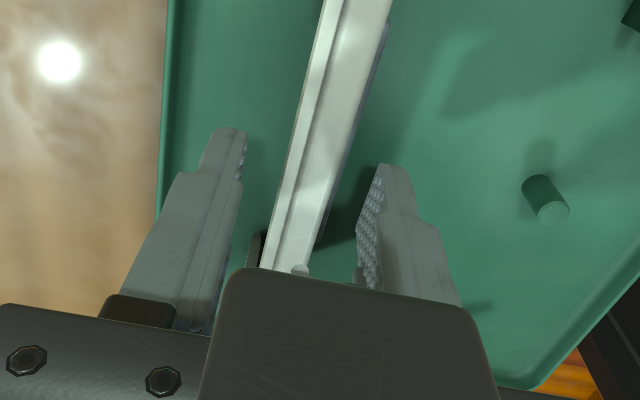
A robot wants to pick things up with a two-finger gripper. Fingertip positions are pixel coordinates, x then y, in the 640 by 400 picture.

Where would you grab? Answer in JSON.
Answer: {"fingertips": [[503, 210], [579, 171]]}

